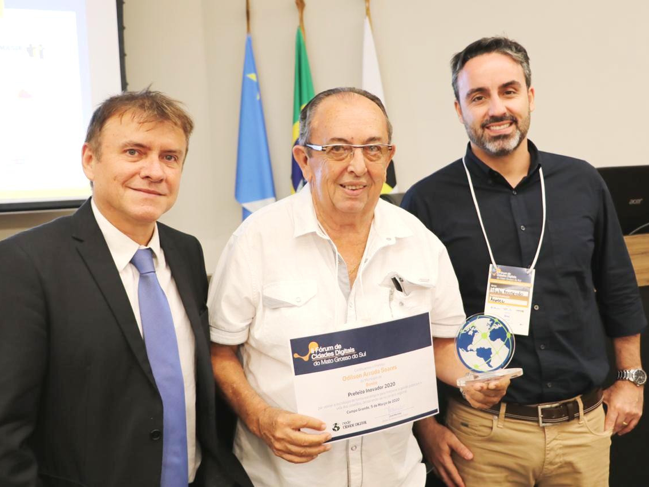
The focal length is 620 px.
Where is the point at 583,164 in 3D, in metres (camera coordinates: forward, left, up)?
(2.01, -0.84, 0.26)

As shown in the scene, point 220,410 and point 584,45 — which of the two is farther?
point 584,45

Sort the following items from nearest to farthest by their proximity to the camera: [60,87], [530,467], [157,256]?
[157,256] < [530,467] < [60,87]

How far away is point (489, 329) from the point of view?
5.15ft

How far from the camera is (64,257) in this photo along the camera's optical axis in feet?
4.27

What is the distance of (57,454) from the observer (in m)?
1.28

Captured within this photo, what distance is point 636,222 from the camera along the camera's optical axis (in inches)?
110

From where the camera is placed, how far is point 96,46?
3448 millimetres

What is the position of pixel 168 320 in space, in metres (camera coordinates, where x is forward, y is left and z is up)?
(1.40, 0.35, -0.17)

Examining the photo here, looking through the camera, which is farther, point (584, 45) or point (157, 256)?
point (584, 45)

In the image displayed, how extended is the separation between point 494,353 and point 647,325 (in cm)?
89

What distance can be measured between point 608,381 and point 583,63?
3.18 m

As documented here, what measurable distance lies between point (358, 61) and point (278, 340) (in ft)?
10.7

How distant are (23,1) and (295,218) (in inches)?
101

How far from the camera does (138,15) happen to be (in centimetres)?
380

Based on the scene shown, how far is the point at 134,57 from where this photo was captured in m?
3.80

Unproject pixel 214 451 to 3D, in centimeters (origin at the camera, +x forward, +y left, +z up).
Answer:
(147, 26, -49)

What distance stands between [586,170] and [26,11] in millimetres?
2904

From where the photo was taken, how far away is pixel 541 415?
5.88 ft

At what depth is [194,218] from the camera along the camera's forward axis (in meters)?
4.10

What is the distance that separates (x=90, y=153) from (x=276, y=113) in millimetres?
2974

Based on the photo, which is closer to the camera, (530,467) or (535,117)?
(530,467)

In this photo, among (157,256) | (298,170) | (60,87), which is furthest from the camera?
(298,170)
